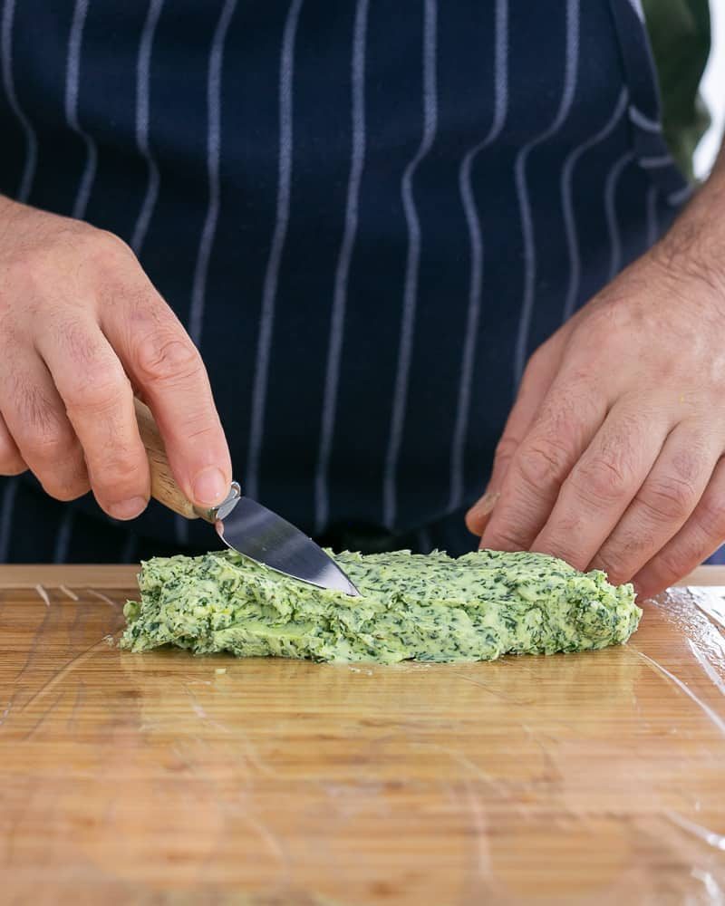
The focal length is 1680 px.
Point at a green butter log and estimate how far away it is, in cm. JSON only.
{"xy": [381, 612], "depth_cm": 58.5}
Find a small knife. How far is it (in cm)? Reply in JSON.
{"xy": [243, 521], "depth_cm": 59.8}
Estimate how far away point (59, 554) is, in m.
0.766
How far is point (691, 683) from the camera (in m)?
0.563
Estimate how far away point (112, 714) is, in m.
0.534
